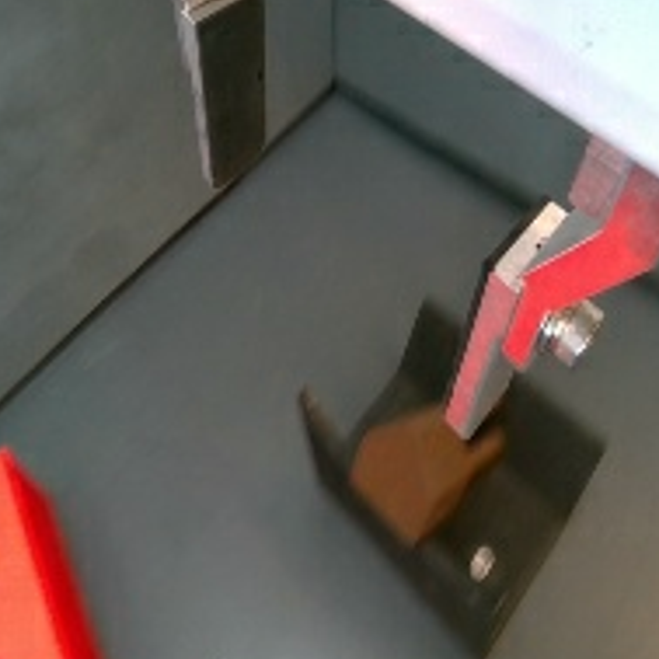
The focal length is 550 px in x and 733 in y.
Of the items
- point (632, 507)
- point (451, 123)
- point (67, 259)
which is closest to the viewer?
point (632, 507)

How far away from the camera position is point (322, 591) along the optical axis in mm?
304

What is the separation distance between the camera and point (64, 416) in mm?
383

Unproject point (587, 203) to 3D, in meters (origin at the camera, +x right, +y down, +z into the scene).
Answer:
(0.044, -0.016, 0.096)

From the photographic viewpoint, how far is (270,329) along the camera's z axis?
397 mm

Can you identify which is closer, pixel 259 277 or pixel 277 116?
pixel 259 277

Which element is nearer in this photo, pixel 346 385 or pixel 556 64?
pixel 556 64

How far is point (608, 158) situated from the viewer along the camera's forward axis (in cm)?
9.2

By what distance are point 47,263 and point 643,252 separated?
0.41m

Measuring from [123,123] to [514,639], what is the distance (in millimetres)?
385

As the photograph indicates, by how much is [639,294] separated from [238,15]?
33.7cm

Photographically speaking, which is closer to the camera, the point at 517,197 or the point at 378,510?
the point at 378,510

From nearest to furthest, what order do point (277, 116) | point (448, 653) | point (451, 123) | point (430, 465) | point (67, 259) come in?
point (430, 465) < point (448, 653) < point (67, 259) < point (451, 123) < point (277, 116)

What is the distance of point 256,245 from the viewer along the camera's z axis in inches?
17.32

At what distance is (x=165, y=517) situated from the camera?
33.6cm

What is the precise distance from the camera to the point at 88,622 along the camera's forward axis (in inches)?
12.16

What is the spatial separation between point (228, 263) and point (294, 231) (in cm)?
5.6

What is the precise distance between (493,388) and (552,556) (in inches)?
8.39

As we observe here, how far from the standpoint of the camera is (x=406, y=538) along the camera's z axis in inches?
9.65

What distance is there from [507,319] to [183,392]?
12.15 inches

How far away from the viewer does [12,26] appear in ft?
1.30

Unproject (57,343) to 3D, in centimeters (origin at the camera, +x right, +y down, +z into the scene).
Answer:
(-20.8, 0.8, 40.7)

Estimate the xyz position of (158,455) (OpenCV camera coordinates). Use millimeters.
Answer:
(-115, 63, 359)
